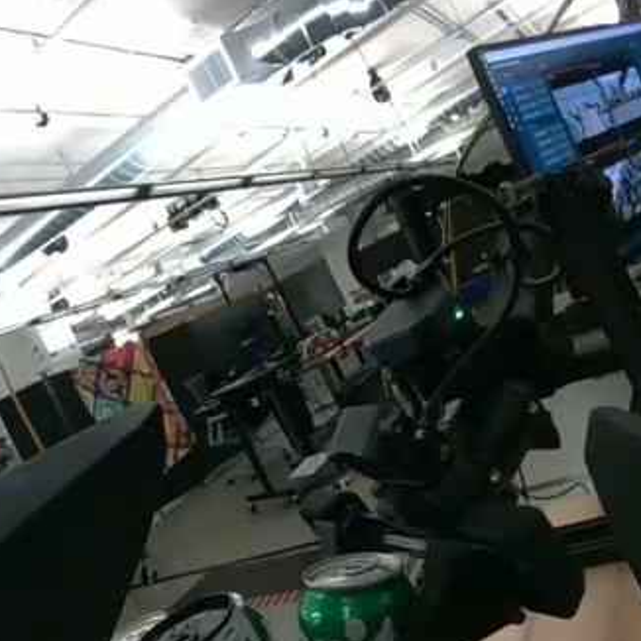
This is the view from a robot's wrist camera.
Query: Dragging a cursor across the photo from the left edge to the right edge, which would it pass first, the silver can near column 211, row 638 or the green can near column 360, row 592?
Result: the silver can
Query: After turning this image a quarter turn clockwise, is the green can near column 360, row 592 above or below the silver can near column 211, row 638?
Result: below
